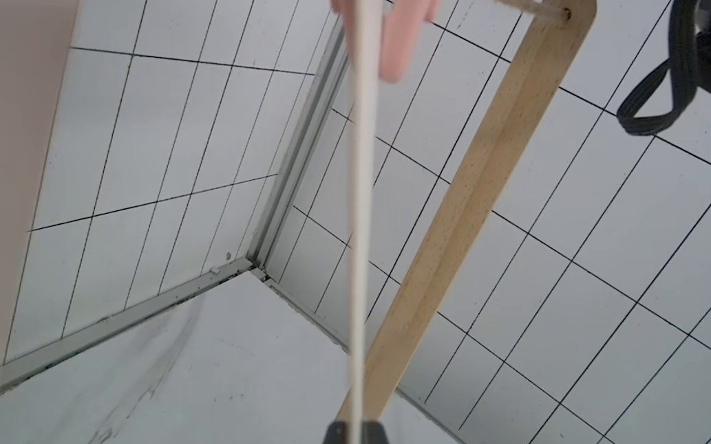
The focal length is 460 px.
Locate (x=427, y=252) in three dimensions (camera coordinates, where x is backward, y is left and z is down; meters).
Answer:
(-0.288, -0.044, 0.016)

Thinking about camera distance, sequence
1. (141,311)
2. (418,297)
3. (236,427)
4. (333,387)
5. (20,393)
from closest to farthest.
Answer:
(418,297), (20,393), (236,427), (141,311), (333,387)

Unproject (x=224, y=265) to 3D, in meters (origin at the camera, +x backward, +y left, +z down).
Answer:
(-0.685, 0.194, 0.058)

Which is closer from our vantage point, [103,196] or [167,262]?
[103,196]

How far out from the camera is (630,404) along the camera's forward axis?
1.908 feet

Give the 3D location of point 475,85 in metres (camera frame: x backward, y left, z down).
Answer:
(-0.574, -0.150, -0.162)

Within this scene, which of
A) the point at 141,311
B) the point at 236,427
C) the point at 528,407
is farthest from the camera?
the point at 528,407

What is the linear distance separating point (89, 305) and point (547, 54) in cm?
48.9

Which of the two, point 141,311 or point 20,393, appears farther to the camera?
point 141,311

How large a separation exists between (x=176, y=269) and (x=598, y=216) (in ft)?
1.694

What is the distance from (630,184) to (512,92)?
1.169 ft

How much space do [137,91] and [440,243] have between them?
301 millimetres

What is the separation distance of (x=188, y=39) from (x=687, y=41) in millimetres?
392

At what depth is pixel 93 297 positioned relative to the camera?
491 millimetres

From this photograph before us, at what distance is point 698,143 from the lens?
1.602ft

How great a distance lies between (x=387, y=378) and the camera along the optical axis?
31.9 centimetres

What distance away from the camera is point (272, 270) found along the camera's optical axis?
76.6 cm

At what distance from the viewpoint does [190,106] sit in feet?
1.531

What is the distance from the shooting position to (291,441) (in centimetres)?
50.4

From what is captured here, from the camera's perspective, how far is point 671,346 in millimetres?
547

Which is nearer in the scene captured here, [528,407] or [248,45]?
[248,45]

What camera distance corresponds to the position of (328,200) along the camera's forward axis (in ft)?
2.279

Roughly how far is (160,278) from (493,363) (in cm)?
44.5
